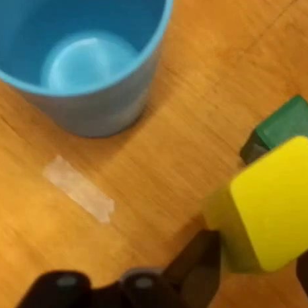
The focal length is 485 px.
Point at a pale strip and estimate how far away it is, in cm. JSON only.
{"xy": [79, 189], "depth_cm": 24.9}
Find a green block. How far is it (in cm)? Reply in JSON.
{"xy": [299, 123], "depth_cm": 21.2}
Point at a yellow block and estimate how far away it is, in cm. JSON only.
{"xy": [285, 205], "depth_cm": 13.7}
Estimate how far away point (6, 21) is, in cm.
20.3
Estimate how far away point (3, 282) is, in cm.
24.1
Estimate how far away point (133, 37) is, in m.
0.244
